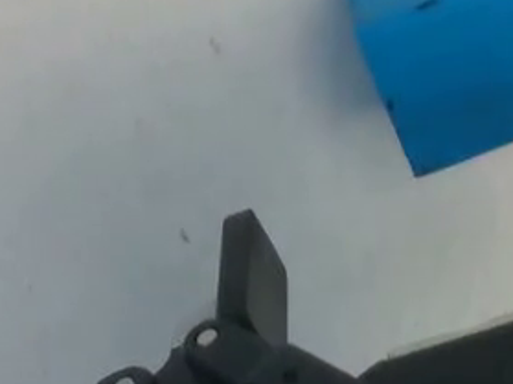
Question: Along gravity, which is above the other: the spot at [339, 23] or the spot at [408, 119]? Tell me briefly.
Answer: It's the spot at [408, 119].

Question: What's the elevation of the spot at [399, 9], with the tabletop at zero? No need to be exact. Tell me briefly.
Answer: It's 50 mm up.

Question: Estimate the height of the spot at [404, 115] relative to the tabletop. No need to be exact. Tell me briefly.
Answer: It's 52 mm up.

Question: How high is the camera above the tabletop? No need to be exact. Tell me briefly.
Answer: The camera is at 314 mm.

